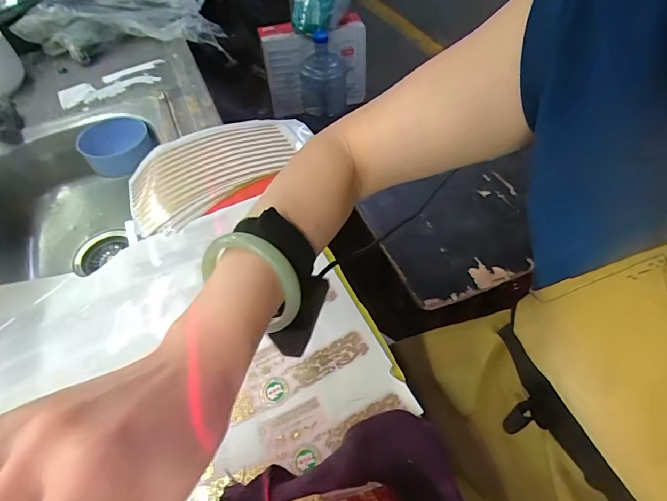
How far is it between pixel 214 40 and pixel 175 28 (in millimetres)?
79

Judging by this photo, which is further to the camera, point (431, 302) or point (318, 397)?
point (431, 302)

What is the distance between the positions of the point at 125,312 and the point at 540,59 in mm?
433

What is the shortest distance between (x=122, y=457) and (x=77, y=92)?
0.81m

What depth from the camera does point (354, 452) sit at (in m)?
0.31

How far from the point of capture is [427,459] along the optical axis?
0.30m

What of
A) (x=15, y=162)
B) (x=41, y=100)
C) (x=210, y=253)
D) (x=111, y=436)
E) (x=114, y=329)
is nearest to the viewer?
(x=111, y=436)

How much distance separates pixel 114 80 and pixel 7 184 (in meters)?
0.27

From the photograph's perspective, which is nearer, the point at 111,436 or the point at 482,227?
the point at 111,436

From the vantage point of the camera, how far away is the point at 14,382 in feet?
1.33

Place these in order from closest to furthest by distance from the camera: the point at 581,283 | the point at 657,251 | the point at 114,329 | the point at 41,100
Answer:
the point at 657,251 → the point at 581,283 → the point at 114,329 → the point at 41,100

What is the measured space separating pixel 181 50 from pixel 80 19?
196 mm

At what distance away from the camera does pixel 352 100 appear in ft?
6.71

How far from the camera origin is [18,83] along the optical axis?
0.77 metres

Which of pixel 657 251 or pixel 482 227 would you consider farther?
pixel 482 227

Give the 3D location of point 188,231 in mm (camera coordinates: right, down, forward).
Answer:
(-179, -24, 507)

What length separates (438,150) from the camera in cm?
29.8

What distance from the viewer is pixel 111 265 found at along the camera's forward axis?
19.07 inches

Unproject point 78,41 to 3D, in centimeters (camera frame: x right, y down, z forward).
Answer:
(-50.1, -41.0, 80.5)

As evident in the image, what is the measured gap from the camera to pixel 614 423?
0.22 meters

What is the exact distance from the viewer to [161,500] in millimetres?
173

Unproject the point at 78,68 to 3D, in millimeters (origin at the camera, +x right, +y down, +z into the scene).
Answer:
(-506, -361, 815)

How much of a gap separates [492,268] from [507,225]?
0.532ft
